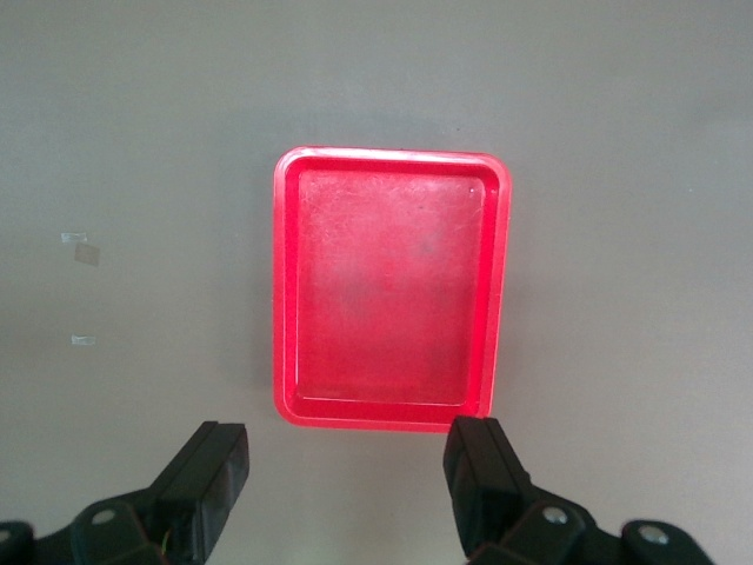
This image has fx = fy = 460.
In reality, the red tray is 26.3 cm wide.
